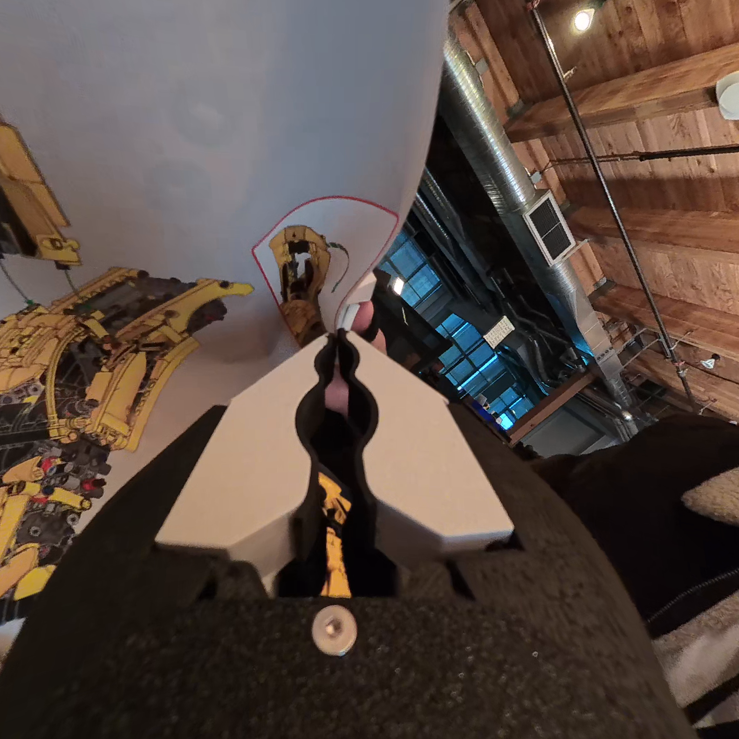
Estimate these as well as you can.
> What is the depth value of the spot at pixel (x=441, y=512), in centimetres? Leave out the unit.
7
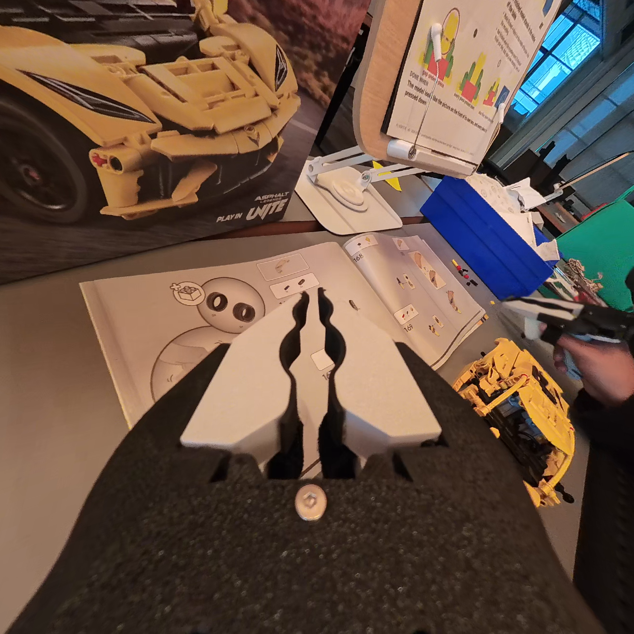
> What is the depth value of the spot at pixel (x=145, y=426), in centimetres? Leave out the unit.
7
